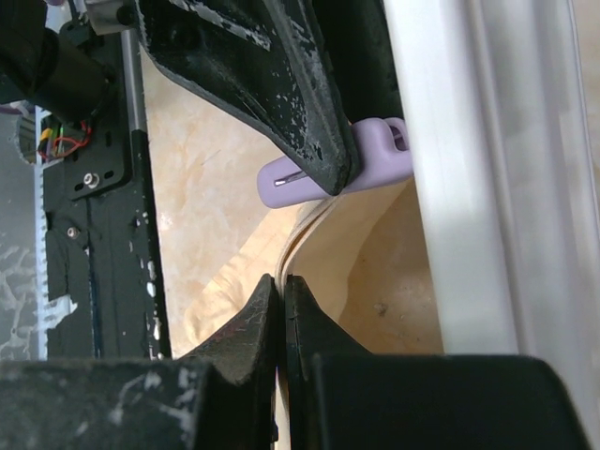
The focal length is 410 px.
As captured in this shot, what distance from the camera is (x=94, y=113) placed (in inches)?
14.50

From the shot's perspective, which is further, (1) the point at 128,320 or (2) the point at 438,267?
(1) the point at 128,320

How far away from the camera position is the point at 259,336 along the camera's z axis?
8.9 cm

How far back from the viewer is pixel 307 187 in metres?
0.111

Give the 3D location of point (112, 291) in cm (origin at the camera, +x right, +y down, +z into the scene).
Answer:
(-15.6, 5.5, 33.6)

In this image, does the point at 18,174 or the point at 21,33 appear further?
the point at 18,174

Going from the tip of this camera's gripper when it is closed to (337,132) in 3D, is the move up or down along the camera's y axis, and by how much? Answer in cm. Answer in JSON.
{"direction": "up", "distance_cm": 4.1}

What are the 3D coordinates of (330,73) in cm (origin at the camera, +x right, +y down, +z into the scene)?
(0.6, -3.2, 8.5)

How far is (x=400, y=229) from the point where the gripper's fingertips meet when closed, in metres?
0.138

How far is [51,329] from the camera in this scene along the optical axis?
0.348 m

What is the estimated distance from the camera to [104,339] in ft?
1.079

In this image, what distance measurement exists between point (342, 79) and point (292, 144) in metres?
0.025

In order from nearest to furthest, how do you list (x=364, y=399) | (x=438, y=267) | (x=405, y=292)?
(x=364, y=399) < (x=438, y=267) < (x=405, y=292)

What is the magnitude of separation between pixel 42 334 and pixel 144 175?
0.165 metres

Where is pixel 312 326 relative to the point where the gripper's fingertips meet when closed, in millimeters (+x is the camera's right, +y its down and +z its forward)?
(8, 2, -54)

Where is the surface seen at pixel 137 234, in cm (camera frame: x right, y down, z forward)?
(-13.7, 0.8, 34.1)

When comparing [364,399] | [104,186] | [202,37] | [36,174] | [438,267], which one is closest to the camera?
[364,399]

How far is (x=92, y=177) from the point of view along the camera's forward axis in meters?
0.353

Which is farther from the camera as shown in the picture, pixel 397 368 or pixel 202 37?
pixel 202 37

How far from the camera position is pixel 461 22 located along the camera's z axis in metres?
0.075

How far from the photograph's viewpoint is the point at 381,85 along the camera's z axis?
3.87 inches

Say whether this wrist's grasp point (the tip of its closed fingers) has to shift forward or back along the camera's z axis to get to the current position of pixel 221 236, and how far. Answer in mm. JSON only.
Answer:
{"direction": "forward", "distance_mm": 164}

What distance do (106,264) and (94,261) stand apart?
14 mm

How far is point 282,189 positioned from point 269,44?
0.136ft

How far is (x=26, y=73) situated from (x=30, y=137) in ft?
0.457

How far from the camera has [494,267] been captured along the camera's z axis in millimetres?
78

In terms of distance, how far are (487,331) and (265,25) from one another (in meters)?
0.079
